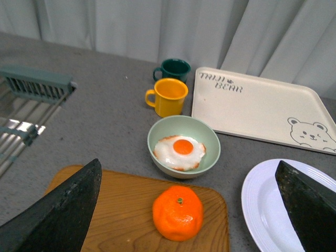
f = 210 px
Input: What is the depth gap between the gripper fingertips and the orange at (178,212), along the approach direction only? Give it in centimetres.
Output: 10.7
